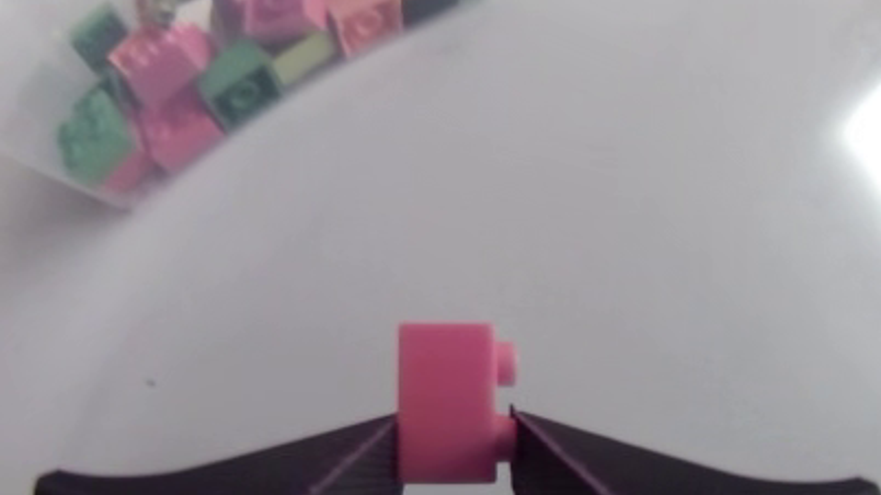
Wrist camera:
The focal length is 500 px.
### Planning a pinch grasp on the pink duplo brick at (445, 375): how wide is it?
1.9 cm

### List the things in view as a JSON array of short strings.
["toy brick held in gripper", "gripper fingers", "container of toy bricks", "white surface"]

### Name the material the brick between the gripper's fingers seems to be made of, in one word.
Plastic

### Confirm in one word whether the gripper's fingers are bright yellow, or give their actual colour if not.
Black

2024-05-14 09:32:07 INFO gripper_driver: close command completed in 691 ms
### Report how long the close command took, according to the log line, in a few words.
691 ms

### Figure out the length of the pink duplo brick at (445, 375).
3.2 cm

